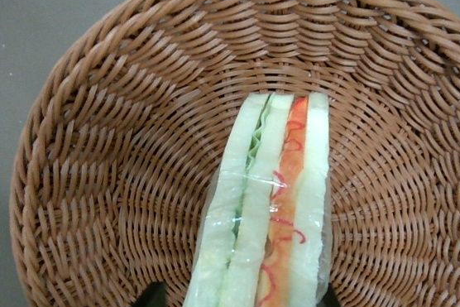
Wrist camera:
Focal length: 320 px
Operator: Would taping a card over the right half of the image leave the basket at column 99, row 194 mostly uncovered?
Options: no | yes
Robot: yes
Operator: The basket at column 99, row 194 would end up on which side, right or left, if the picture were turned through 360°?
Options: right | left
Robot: left
